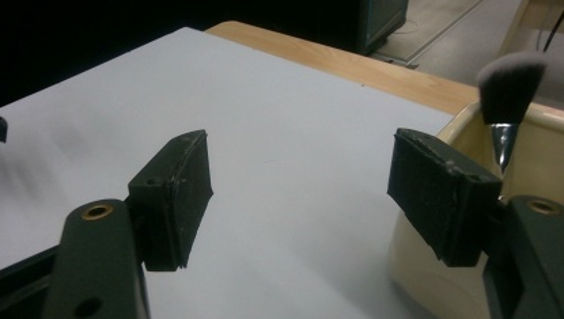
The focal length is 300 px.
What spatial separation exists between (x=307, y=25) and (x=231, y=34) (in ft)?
3.180

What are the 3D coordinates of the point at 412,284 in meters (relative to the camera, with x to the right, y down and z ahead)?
(0.079, 0.076, 0.179)

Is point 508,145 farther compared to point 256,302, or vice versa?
point 256,302

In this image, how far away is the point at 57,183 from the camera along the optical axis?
30.9cm

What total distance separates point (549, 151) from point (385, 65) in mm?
320

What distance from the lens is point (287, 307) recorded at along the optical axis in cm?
19.9

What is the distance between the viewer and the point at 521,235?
62 mm

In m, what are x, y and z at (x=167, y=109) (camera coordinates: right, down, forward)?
(-0.149, -0.066, 0.385)

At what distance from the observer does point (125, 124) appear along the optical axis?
372 mm

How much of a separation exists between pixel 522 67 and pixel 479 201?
0.363 feet

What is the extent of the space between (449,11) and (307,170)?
239.9 centimetres

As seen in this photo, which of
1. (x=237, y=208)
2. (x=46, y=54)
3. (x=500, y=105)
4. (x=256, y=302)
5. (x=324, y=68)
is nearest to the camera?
(x=500, y=105)

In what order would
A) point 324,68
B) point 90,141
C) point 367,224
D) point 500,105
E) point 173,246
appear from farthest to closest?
point 324,68, point 90,141, point 367,224, point 500,105, point 173,246

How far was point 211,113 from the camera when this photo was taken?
0.368m

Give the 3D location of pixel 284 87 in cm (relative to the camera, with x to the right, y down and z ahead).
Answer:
(0.4, -9.5, 39.1)

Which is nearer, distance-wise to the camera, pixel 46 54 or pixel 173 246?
pixel 173 246

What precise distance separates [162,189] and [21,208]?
1.058ft

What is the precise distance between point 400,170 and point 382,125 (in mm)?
230

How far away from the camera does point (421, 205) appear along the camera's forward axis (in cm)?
9.0

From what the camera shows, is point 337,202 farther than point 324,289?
Yes

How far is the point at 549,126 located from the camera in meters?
0.149

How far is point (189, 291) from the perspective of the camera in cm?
21.4

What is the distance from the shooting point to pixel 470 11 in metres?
2.059
